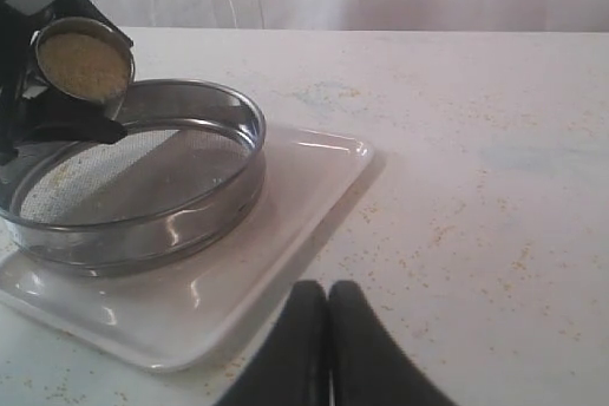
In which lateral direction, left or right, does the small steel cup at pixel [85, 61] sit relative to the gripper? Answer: Left
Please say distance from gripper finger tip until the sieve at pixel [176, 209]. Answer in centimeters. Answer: 25.8 centimeters
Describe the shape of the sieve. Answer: The sieve is round.
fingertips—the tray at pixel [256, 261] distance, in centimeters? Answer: 27.3 centimeters
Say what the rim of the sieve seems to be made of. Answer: The rim of the sieve seems to be made of shiny metal.
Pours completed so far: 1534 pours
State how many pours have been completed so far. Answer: So far, 1534 pours have been completed.
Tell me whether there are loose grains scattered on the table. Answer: Yes, small brownish grains are scattered across the table.
